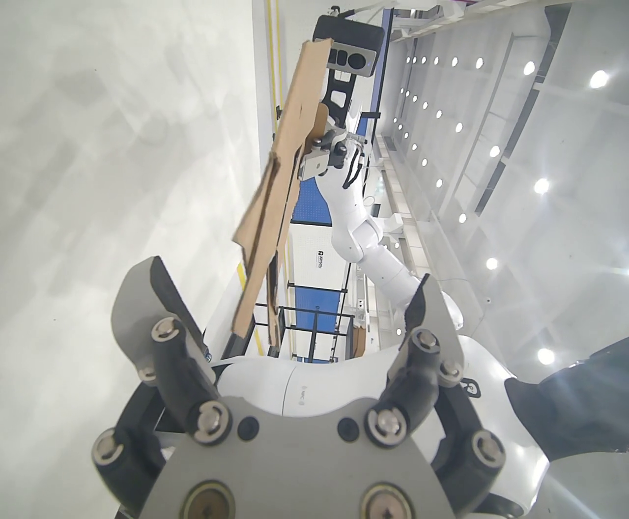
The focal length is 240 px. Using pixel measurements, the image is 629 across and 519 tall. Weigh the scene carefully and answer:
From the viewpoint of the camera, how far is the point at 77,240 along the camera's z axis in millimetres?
191

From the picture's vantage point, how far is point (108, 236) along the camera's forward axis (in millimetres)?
221

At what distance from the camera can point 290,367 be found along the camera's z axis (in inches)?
21.58

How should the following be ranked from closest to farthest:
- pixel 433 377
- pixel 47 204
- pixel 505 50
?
pixel 433 377
pixel 47 204
pixel 505 50

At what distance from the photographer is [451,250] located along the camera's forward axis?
4.870 m

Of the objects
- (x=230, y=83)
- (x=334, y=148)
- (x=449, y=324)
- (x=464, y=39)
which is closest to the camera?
(x=449, y=324)

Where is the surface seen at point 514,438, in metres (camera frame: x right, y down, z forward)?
(0.325, 0.265, 0.324)

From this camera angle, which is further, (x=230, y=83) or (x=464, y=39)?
(x=464, y=39)

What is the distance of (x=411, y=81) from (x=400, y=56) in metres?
0.651

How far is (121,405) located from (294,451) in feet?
1.026

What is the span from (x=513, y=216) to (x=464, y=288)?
1537 mm

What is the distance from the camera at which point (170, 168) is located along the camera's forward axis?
0.296 metres

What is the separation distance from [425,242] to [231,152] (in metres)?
6.094

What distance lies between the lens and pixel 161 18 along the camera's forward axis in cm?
23.4

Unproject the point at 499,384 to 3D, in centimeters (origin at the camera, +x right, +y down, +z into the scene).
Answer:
(33.7, 20.4, 37.6)

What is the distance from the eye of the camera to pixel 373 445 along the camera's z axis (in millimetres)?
53

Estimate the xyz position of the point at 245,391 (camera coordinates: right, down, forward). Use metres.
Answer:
(-0.122, 0.286, 0.517)

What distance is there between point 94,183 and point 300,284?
13.122 ft

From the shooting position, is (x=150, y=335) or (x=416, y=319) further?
(x=416, y=319)

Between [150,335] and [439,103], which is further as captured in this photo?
[439,103]

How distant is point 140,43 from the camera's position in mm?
217

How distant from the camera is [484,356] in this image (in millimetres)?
427

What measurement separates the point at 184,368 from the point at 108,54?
280 mm
